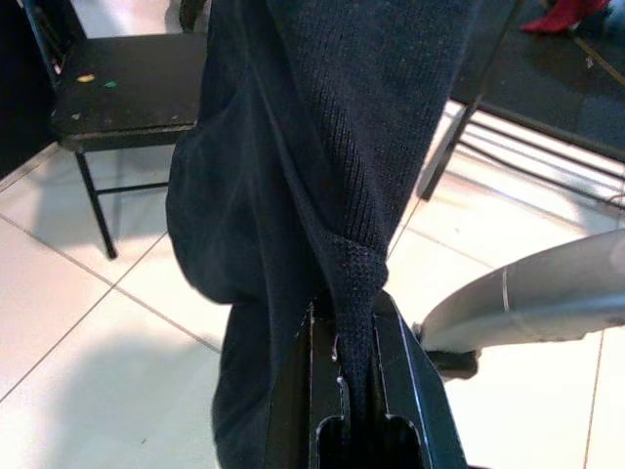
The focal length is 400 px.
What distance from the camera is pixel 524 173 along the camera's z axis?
3.846ft

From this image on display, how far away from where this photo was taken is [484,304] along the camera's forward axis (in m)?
0.46

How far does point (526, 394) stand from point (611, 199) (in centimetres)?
71.4

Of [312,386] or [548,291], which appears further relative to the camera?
[548,291]

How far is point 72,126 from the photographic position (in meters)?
0.69

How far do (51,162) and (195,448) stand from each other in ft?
2.83

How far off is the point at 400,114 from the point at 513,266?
0.41 metres

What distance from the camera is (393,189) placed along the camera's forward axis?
0.294 ft

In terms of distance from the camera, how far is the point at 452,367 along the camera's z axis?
56.1cm

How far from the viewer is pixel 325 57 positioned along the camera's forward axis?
8.8 centimetres

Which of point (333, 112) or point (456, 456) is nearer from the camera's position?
point (456, 456)

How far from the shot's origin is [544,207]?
1102 mm

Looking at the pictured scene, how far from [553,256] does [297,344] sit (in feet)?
1.35

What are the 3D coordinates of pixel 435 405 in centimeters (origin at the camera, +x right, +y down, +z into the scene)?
(2.1, 3.0, 6.7)

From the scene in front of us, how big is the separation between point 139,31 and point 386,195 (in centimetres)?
114.1

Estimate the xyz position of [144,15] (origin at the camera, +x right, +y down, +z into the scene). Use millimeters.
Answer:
(-428, -558, 997)

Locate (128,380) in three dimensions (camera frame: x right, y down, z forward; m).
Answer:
(-0.364, 0.293, 0.776)

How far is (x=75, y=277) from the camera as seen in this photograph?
0.89m

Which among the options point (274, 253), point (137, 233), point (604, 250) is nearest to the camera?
point (274, 253)

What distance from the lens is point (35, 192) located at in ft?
3.36

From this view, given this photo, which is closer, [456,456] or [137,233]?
[456,456]

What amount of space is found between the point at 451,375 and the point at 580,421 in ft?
1.37

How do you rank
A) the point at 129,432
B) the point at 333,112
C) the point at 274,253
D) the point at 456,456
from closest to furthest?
the point at 456,456
the point at 333,112
the point at 274,253
the point at 129,432
